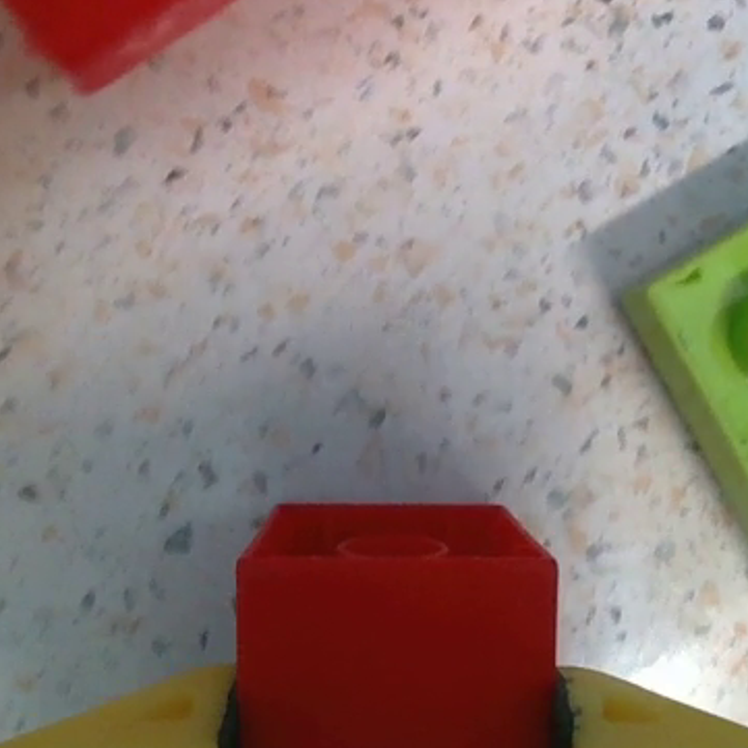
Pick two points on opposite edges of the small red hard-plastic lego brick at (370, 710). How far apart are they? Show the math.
Real span ≈ 3.1 cm
Endpoints: (239, 710), (552, 710)
Span in the image = 552 - 239 = 313 px
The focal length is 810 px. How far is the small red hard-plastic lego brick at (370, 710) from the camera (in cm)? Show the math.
Distance from the camera = focal length * real span / span in the image = 810 * 3.1 / 313 = 8.0 cm
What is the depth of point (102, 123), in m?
0.11
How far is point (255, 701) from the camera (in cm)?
7.8
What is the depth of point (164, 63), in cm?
10.8
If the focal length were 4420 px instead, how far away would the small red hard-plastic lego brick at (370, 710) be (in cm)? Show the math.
Distance from the camera = focal length * real span / span in the image = 4420 * 3.1 / 313 = 43.8 cm
